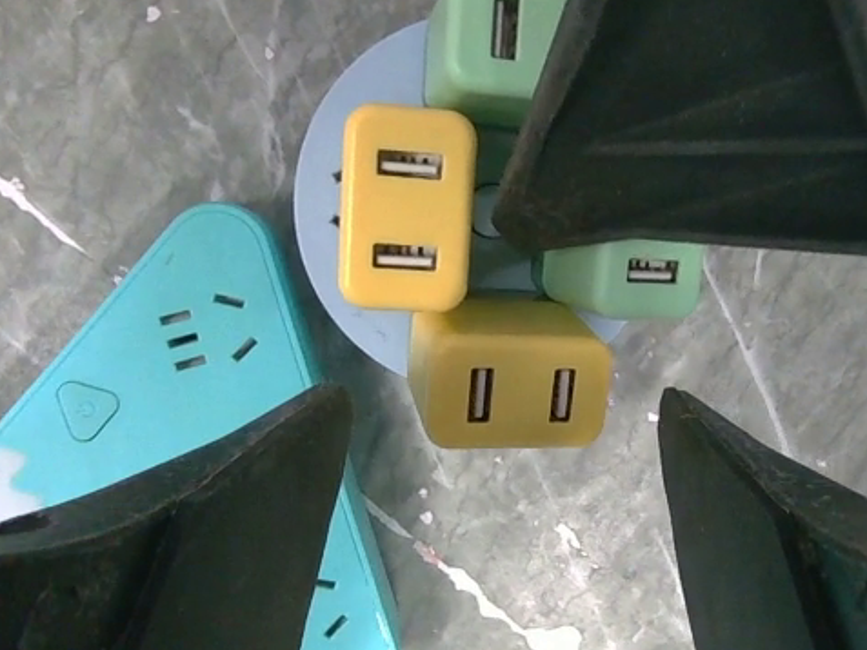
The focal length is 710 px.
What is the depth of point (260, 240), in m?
0.19
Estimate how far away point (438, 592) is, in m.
0.24
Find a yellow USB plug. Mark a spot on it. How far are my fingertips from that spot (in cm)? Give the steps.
Where the fingertips would meet: at (536, 412), depth ≈ 14.9 cm
Yellow USB plug: at (409, 158), depth ≈ 13.6 cm
Forward = object depth − fingertip depth = 13.6 − 14.9 = -1.3 cm
Right of the fingertips ≈ -2.4 cm
Down from the fingertips ≈ -5.0 cm
Total distance = √(forward² + right² + down²) = √((-1.3)² + (-2.4)² + (-5.0)²) = 5.7 cm
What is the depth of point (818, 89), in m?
0.09
